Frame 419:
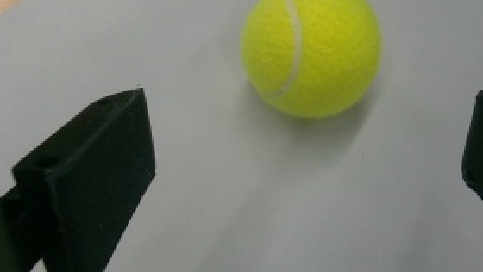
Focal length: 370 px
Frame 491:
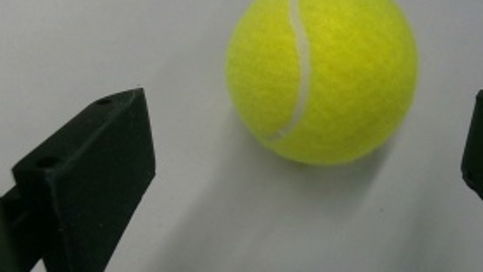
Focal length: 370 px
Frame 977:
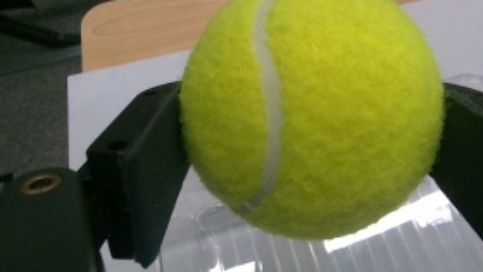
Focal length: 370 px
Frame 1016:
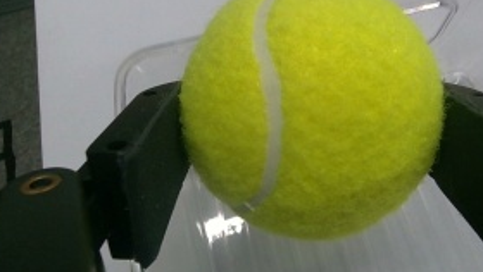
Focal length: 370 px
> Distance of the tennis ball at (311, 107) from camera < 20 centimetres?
yes
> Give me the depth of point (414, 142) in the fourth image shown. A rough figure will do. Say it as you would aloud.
eight centimetres
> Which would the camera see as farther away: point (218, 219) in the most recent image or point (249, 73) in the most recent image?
point (218, 219) in the most recent image
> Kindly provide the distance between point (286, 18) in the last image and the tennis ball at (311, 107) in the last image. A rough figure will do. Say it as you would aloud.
two centimetres
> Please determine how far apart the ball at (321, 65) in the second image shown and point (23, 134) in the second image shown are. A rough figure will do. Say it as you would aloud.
thirteen centimetres
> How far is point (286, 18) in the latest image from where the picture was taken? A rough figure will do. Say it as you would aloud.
eight centimetres
